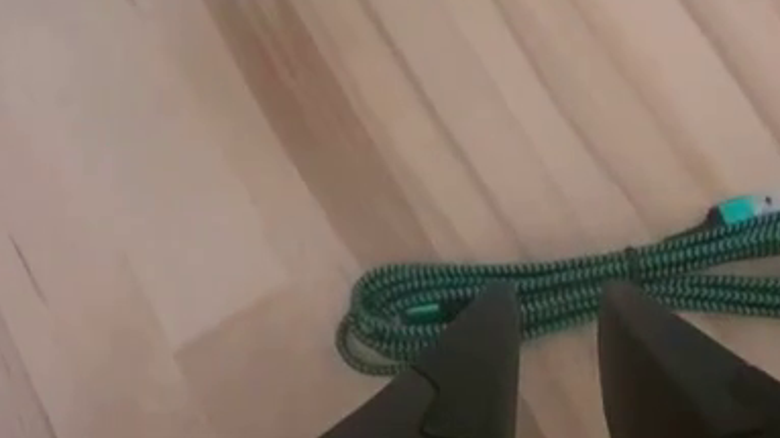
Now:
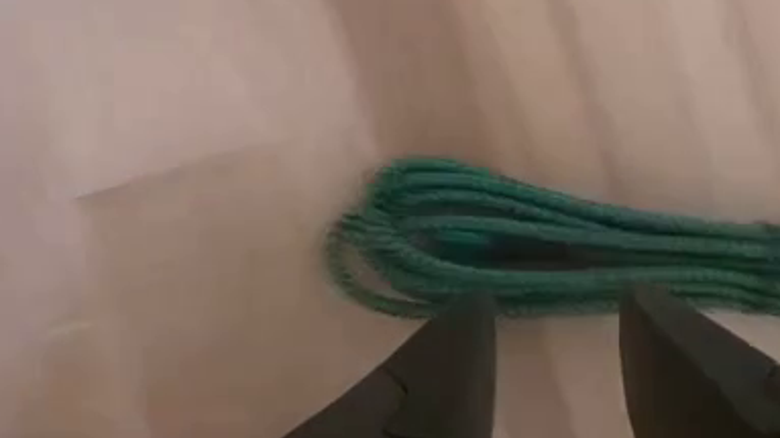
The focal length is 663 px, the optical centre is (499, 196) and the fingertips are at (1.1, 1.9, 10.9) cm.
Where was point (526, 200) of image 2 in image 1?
[462, 275]
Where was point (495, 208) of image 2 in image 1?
[442, 285]
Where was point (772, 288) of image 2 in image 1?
[644, 290]
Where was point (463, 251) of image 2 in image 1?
[427, 319]
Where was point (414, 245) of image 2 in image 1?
[393, 323]
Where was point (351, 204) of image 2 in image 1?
[348, 307]
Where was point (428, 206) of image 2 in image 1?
[398, 295]
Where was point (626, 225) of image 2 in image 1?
[532, 273]
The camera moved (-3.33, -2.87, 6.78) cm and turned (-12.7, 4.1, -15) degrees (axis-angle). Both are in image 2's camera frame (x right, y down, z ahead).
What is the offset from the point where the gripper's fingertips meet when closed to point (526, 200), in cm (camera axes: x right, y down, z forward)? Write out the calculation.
Same point in image 1: (462, 275)
Lens distortion: small
Without the rotation = (462, 275) rotated by (12.7, -4.1, 15) degrees = (414, 110)
Shift in x = 414 - 526 = -112 px
Pixels from centre = 414 - 499 = -85 px
Depth = (focal length · move right - pixels from centre · move ahead) / shift = (663 · (-3.33) - (-85) · 6.78) / (-112) = (-2207.79 - (-576.3)) / (-112) = -1631.49 / (-112) = 14.6 cm
Right of the camera = (x - centre x) · depth / focal length = (526 - 499) · 14.6 / 663 = 0.6 cm
Down from the camera = (y - centre y) · depth / focal length = (200 - 196) · 14.6 / 663 = 0.1 cm
From the fingertips = (right, down, depth) - fingertips = (0.6, 0.1, 14.6) - (1.1, 1.9, 10.9) = (-0.5, -1.8, 3.7) cm
Between the fingers? no
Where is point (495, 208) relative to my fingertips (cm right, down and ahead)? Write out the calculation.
Same point in image 1: (442, 285)
Lens distortion: small
Without the rotation = (442, 285) rotated by (12.7, -4.1, 15) degrees = (392, 115)
Shift in x = 392 - 495 = -103 px
Pixels from centre = 392 - 499 = -107 px
Depth = (focal length · move right - pixels from centre · move ahead) / shift = (663 · (-3.33) - (-107) · 6.78) / (-103) = (-2207.79 - (-725.46)) / (-103) = -1482.33 / (-103) = 14.4 cm
Right of the camera = (x - centre x) · depth / focal length = (495 - 499) · 14.4 / 663 = -0.1 cm
Down from the camera = (y - centre y) · depth / focal length = (208 - 196) · 14.4 / 663 = 0.3 cm
From the fingertips = (right, down, depth) - fingertips = (-0.1, 0.3, 14.4) - (1.1, 1.9, 10.9) = (-1.2, -1.6, 3.5) cm
Between the fingers? no
